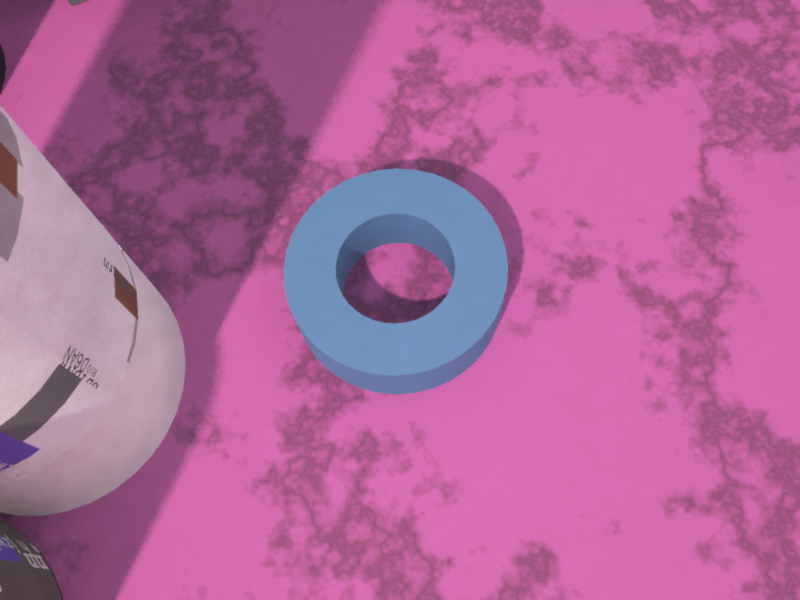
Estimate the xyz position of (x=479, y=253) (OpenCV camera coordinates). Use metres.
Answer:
(0.021, -0.012, 0.224)

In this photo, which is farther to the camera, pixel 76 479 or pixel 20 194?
pixel 76 479

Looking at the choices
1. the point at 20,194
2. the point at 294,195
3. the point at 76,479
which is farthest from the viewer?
the point at 294,195

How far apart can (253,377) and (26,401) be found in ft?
0.258

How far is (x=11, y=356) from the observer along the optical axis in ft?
0.493

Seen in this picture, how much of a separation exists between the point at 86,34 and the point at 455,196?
143 mm

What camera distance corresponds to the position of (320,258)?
0.740 feet

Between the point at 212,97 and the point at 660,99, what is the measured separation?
0.142 meters

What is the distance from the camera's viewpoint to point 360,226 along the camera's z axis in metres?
0.230

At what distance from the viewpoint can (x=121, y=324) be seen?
0.188 meters

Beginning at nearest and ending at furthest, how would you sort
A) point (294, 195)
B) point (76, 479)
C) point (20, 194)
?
point (20, 194) → point (76, 479) → point (294, 195)

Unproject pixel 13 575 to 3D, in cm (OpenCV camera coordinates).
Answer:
(-8.8, 6.3, 19.1)

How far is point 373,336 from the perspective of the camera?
21.7 centimetres

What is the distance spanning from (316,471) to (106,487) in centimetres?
5.5

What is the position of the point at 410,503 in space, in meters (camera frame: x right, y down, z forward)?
(0.003, 0.054, 0.220)

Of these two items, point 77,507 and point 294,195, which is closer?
point 77,507

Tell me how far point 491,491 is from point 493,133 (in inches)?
4.30

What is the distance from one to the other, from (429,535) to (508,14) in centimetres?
16.8

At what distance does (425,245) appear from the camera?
0.244m

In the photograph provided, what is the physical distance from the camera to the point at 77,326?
0.168 metres

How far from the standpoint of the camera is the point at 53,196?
159 millimetres

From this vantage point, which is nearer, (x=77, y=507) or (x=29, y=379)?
(x=29, y=379)

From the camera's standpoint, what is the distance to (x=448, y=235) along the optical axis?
0.743 ft
